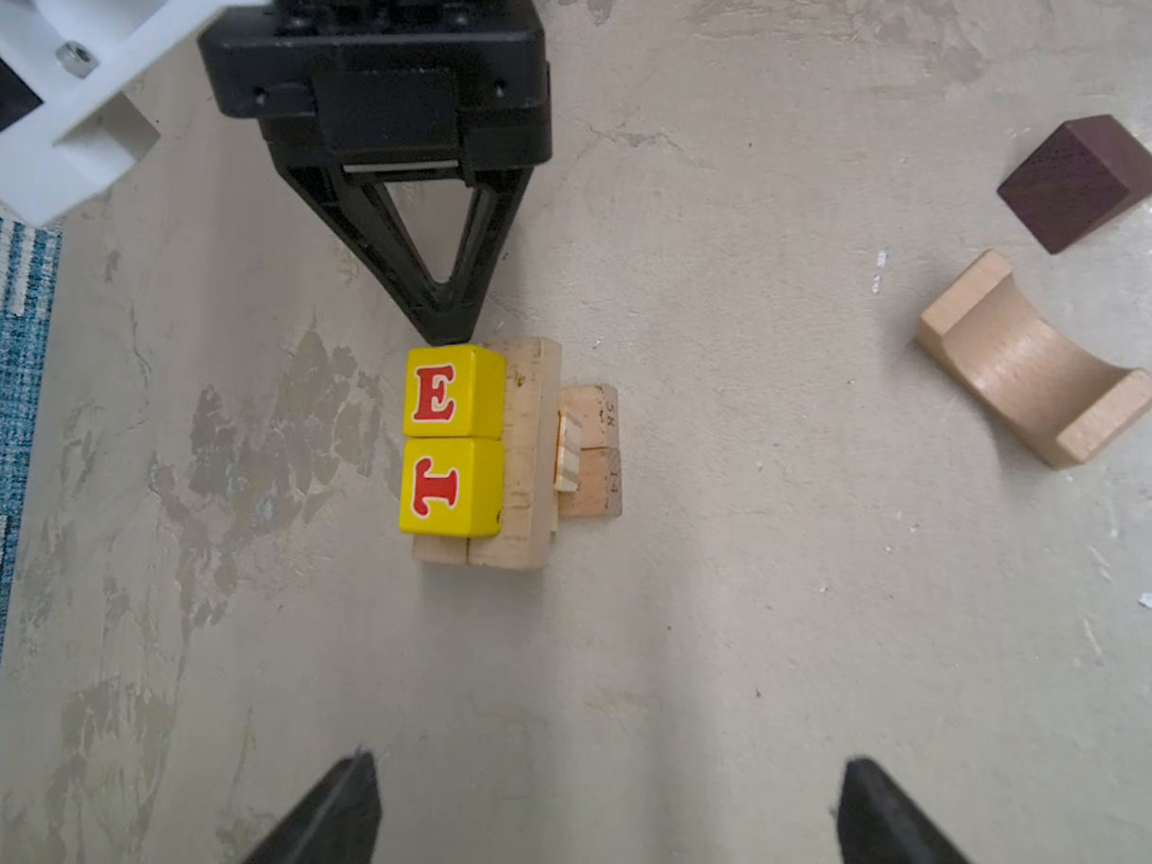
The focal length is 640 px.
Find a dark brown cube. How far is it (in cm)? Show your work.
Position in the image: (1089, 172)
Endpoints: (1046, 139), (1113, 217)
Apparent size = √((1113 - 1046)² + (217 - 139)²) = 103 px
True size ≈ 3.1 cm
Distance from the camera = focal length × true size / apparent size = 640 × 3.1 / 103 = 19.3 cm
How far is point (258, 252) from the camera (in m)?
0.39
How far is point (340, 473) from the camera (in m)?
0.33
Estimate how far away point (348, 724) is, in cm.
29.8
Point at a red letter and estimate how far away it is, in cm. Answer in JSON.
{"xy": [432, 378], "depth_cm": 21.6}
